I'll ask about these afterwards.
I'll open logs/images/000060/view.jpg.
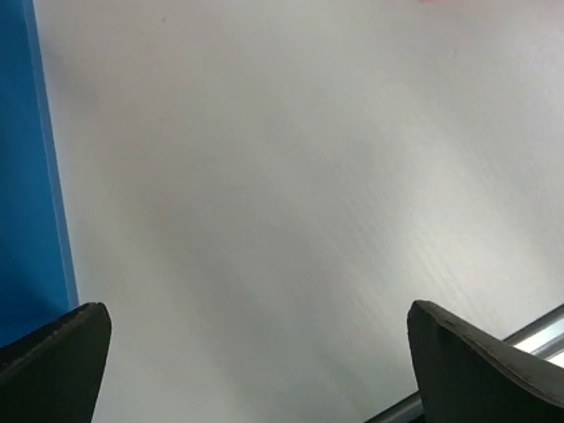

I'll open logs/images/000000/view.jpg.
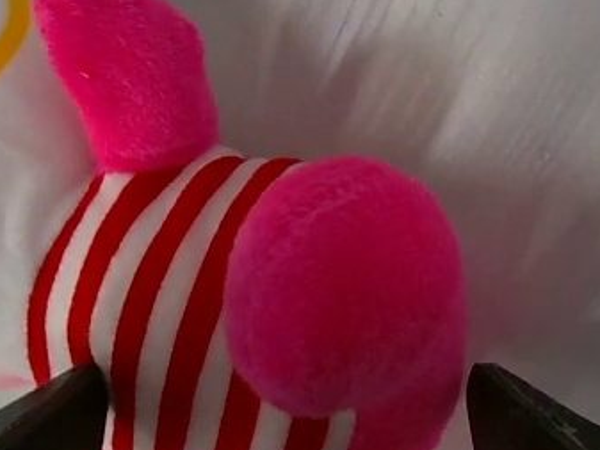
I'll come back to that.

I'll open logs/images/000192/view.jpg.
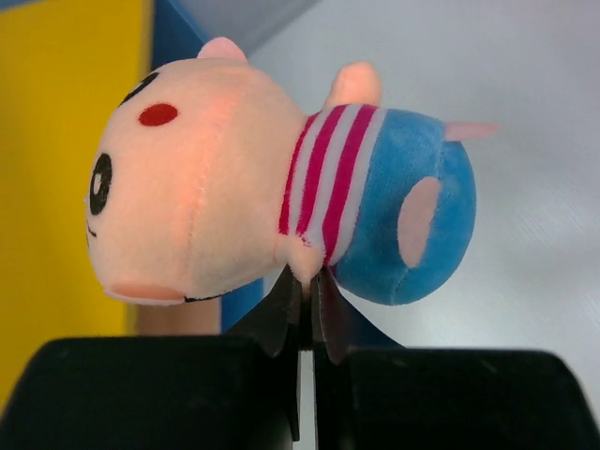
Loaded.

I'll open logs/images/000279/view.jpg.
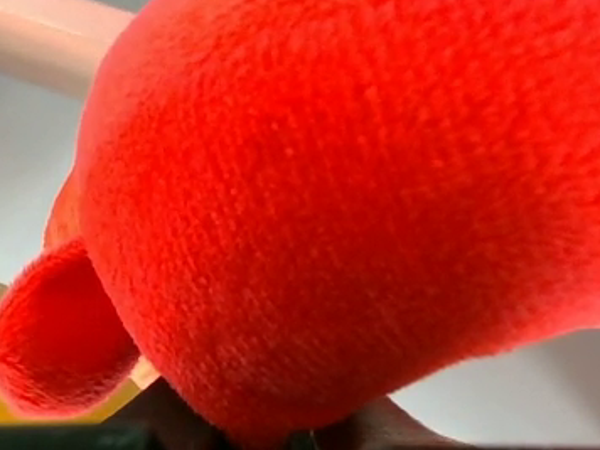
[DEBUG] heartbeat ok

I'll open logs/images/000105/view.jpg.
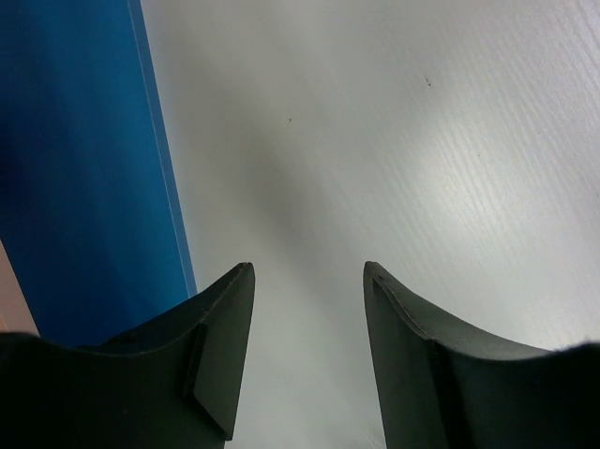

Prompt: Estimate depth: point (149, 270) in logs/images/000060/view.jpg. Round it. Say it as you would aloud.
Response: thirty-seven centimetres

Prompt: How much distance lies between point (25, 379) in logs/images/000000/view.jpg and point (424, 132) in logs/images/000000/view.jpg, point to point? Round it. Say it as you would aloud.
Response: ten centimetres

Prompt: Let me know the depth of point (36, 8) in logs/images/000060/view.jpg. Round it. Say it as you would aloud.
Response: thirty-seven centimetres

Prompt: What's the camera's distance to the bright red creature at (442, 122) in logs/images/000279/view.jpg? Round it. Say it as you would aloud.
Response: six centimetres

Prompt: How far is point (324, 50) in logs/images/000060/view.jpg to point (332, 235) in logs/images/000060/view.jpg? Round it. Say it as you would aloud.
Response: twelve centimetres

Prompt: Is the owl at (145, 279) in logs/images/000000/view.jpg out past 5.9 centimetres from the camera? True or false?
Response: true

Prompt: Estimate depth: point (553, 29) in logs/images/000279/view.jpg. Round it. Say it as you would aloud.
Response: six centimetres

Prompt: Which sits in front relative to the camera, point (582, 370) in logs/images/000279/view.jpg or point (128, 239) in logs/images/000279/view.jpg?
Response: point (128, 239) in logs/images/000279/view.jpg

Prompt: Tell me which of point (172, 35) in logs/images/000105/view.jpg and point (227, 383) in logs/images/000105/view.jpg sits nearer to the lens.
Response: point (227, 383) in logs/images/000105/view.jpg

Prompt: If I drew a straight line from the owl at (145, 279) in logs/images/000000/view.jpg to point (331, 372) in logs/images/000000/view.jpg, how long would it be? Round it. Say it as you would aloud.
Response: four centimetres

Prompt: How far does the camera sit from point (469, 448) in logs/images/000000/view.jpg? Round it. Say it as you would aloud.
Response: sixteen centimetres

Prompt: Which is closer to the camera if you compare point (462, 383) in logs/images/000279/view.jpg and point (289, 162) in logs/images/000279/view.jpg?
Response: point (289, 162) in logs/images/000279/view.jpg

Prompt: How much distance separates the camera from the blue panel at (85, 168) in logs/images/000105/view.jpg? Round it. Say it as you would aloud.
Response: twenty-eight centimetres

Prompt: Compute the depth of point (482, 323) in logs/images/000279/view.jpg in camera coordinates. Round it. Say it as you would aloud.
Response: seven centimetres

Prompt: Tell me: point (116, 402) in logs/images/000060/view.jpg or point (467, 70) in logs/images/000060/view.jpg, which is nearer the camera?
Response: point (467, 70) in logs/images/000060/view.jpg

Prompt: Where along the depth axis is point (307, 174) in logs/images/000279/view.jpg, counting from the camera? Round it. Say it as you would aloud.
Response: seven centimetres

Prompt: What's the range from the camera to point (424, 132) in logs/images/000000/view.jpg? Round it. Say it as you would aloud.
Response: sixteen centimetres

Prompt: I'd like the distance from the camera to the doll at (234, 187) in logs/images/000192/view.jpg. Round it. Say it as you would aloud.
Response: twelve centimetres

